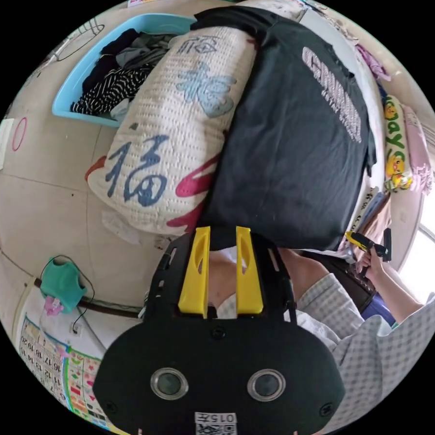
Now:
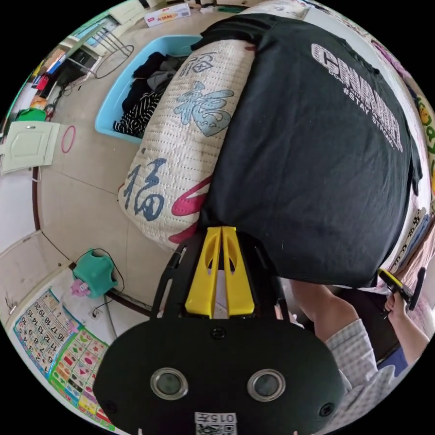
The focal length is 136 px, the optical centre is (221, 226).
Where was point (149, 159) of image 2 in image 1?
[146, 135]
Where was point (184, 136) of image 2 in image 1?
[186, 114]
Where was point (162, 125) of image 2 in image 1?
[162, 100]
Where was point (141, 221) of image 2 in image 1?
[134, 208]
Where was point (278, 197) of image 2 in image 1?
[272, 177]
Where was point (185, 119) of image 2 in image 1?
[189, 97]
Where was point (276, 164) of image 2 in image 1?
[271, 149]
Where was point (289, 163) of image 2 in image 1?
[280, 149]
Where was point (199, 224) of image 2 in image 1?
[205, 204]
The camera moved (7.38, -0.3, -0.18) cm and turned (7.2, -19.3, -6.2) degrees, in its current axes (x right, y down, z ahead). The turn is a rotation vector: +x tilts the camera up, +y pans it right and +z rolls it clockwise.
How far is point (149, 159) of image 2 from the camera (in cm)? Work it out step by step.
Match in image 1: (146, 135)
Lens distortion: too large to triangulate
Depth ≈ 17.0 cm
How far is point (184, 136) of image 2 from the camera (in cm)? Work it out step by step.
Match in image 1: (186, 114)
Lens distortion: too large to triangulate
Depth ≈ 16.4 cm
